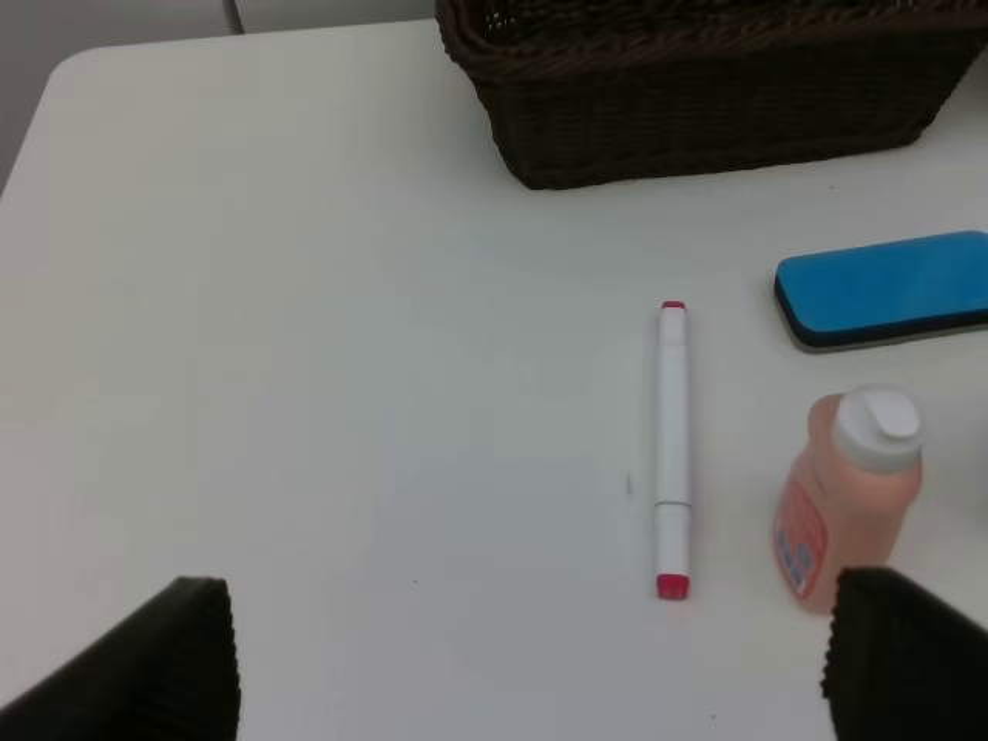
quick check: the dark basket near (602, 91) left or right of the tool tip
Should be right.
What's the left-right separation from the fingertips to the pink bottle?
112 millimetres to the right, approximately.
Before grasping the marker, does the gripper need to go left?
no
In the wrist camera, up or down from the end effector centerline, how far is the dark basket?
Looks like 23 millimetres up.
